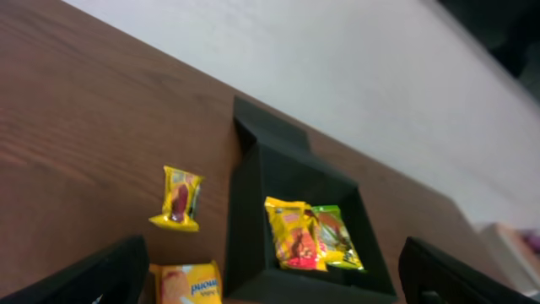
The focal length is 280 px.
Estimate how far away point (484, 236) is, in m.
1.033
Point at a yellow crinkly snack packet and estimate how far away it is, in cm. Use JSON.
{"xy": [295, 244], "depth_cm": 35.0}
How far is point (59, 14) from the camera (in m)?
0.448
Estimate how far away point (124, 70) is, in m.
0.449
